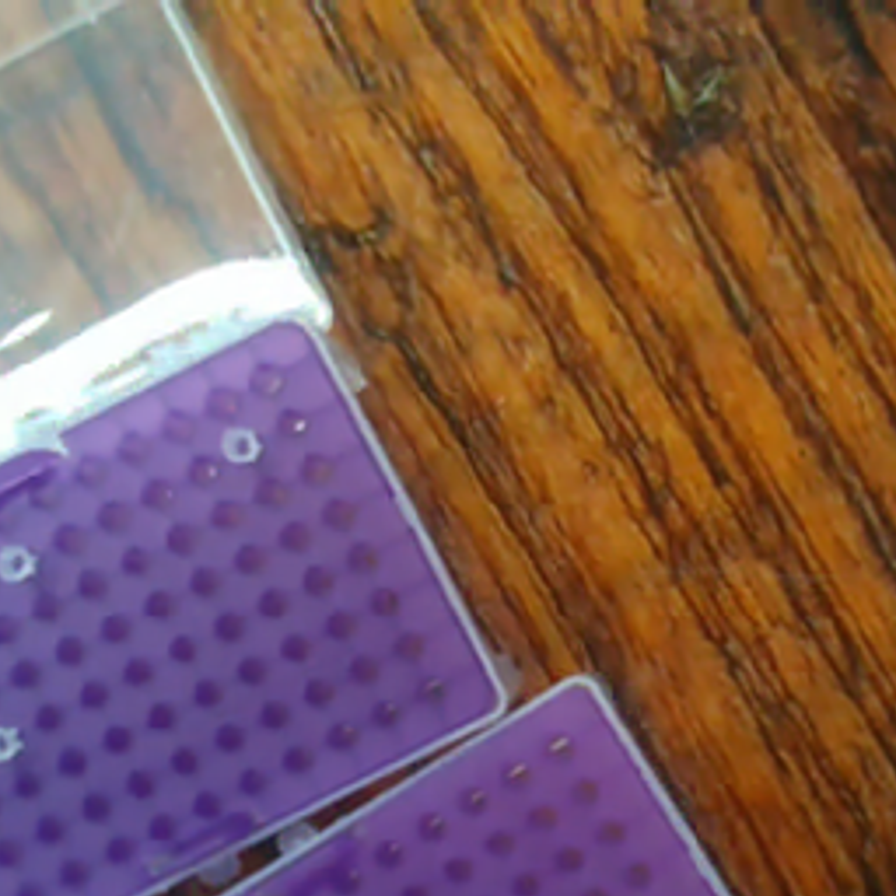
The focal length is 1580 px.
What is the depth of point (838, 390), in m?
0.34
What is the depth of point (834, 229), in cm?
33.4
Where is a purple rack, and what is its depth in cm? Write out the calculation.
Position in the image: (138, 645)
Edge pixels: (4, 464), (208, 863)
Span in the image = √((208 − 4)² + (863 − 464)²) = 448 px
Actual span ≈ 8.2 cm
Distance from the camera = focal length × actual span / span in the image = 1580 × 8.2 / 448 = 28.9 cm
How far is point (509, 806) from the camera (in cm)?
29.3
